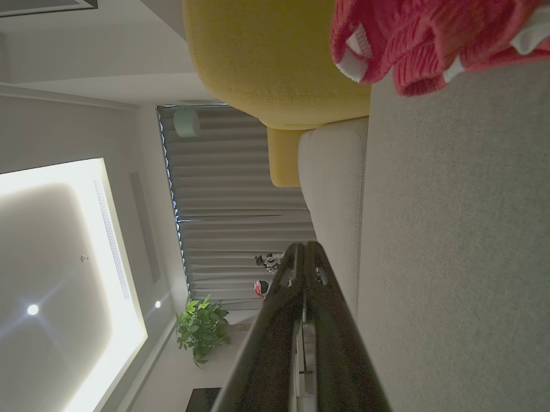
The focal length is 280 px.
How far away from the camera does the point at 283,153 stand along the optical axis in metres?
2.95

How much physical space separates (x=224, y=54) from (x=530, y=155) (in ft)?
1.62

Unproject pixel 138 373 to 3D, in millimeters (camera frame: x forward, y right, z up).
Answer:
(3285, -1607, -1970)

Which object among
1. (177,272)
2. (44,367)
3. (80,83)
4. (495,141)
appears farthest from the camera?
(177,272)

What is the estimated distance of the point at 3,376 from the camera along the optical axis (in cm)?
198.4

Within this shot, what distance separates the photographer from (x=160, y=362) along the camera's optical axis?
3.48 metres

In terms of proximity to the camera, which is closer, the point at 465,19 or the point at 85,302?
the point at 465,19

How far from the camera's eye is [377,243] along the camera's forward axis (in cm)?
32.8

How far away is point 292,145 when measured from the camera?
114.20 inches

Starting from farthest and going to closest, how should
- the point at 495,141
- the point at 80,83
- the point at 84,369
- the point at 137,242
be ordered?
the point at 137,242 > the point at 84,369 > the point at 80,83 > the point at 495,141

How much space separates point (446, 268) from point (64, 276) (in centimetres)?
328.9

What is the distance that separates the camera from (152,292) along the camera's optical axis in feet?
13.03

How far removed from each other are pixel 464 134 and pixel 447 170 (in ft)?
0.09

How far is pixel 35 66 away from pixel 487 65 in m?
2.41

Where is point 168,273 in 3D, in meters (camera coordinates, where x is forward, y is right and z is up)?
(4.320, -1.583, -1.023)

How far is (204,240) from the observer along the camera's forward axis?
4.20 metres

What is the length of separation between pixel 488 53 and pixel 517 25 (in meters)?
0.02

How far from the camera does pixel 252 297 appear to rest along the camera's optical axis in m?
4.36

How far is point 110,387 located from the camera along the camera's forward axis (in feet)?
9.31

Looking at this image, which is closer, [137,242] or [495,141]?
[495,141]

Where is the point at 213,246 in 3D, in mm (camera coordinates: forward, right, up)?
(4215, -888, -607)

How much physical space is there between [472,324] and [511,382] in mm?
36
